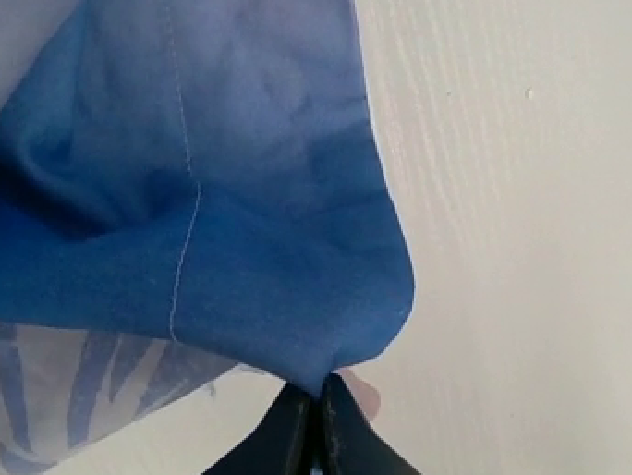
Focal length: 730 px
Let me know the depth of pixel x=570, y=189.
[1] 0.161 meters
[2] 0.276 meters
[2] 0.276 meters
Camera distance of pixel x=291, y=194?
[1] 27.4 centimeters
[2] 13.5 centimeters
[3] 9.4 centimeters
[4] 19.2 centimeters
[4] 19.2 centimeters
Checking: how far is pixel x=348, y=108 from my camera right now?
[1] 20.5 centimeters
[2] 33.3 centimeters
[1] 20.5 centimeters
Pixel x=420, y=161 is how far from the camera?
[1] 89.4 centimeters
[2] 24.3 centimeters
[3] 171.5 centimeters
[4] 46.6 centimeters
[2] 24.3 centimeters
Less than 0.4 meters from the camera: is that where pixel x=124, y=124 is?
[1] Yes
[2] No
[1] Yes
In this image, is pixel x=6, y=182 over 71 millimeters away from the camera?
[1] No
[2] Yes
[2] Yes
